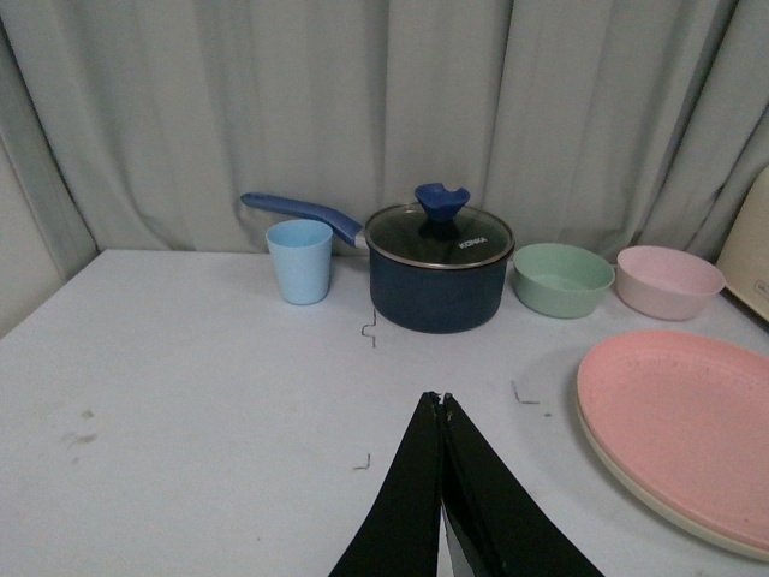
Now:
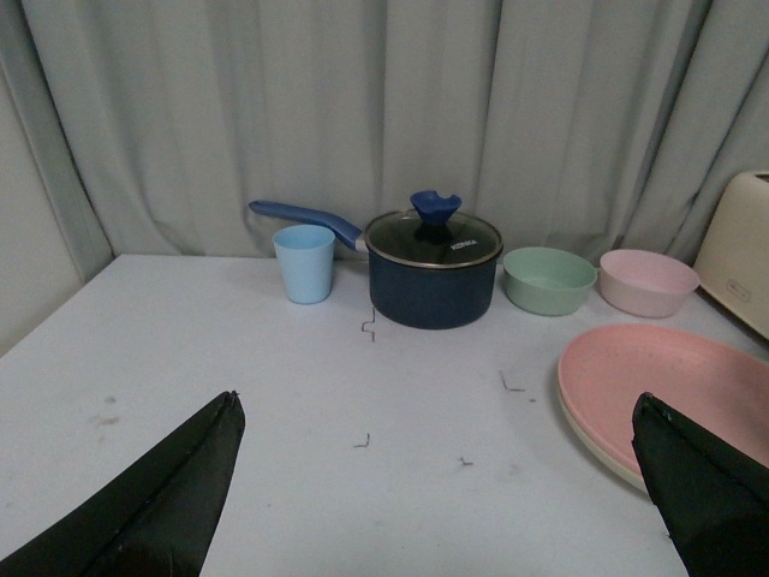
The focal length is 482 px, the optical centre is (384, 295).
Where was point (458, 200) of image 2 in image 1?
[466, 193]
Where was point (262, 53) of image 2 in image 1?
[252, 32]
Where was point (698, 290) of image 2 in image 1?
[723, 291]
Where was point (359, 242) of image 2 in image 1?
[359, 238]
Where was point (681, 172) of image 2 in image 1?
[707, 163]
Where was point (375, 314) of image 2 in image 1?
[376, 316]
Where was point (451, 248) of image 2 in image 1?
[458, 246]
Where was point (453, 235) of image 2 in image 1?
[461, 231]
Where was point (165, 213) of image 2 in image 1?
[151, 206]
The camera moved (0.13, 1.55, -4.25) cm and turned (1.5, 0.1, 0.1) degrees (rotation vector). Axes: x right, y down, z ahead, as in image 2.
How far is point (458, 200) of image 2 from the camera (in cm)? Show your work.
Match in image 1: (466, 193)
Lens distortion: small
Corrected for the turn = (466, 193) rotated by (-1.5, -0.1, -0.1) degrees = (465, 206)
Shift in x = 465 - 458 = 7 px, too small to triangulate
Estimated depth ≈ 56.7 cm
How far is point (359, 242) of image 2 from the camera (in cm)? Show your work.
Match in image 1: (359, 238)
Lens distortion: small
Corrected for the turn = (359, 238) rotated by (-1.5, -0.1, -0.1) degrees = (358, 251)
Shift in y = 251 - 242 = 9 px, too small to triangulate
Estimated depth ≈ 61.1 cm
